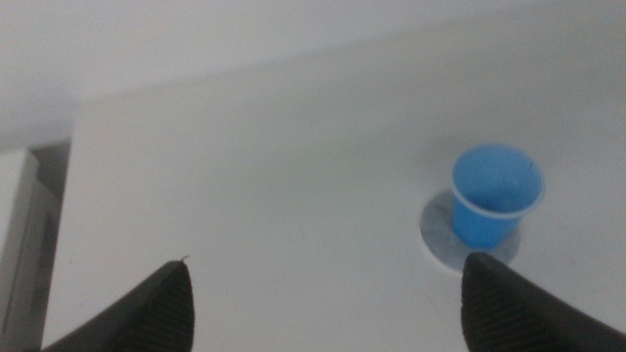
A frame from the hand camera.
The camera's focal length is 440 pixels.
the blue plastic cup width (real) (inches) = 3.4
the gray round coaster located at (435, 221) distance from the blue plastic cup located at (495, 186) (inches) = 2.6
